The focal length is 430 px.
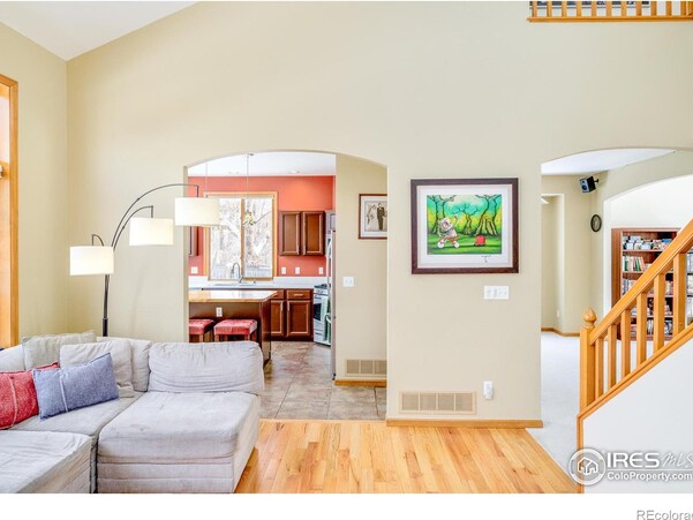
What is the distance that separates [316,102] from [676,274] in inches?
111

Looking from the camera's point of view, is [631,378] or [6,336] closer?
[631,378]

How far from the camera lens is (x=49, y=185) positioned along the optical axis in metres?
3.62

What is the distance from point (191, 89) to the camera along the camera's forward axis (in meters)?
3.73

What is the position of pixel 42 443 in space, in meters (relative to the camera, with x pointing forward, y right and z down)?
(2.40, -1.70, 1.02)

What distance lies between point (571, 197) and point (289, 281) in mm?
5045

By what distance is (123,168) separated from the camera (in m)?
3.79

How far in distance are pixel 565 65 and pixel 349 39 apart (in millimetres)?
1830

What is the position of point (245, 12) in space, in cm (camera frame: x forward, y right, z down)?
(371, -87, -213)

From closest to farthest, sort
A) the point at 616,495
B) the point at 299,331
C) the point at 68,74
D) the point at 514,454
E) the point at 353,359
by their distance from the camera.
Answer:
the point at 616,495
the point at 514,454
the point at 68,74
the point at 353,359
the point at 299,331

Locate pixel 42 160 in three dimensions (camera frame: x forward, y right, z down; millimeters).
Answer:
(3559, -2522, -822)

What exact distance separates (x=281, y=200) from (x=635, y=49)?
5593 mm

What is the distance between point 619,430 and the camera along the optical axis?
2431mm

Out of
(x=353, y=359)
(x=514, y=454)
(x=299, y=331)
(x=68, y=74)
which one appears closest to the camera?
(x=514, y=454)

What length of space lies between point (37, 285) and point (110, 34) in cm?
220

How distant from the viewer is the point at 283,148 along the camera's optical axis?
12.2ft

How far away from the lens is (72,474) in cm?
230

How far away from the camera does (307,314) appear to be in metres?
7.22

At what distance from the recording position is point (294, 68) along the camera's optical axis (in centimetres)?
371

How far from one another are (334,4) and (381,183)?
1.87 metres

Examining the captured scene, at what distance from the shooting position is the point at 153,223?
331cm

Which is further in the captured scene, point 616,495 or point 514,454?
point 514,454

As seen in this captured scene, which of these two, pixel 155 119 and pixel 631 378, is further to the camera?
pixel 155 119
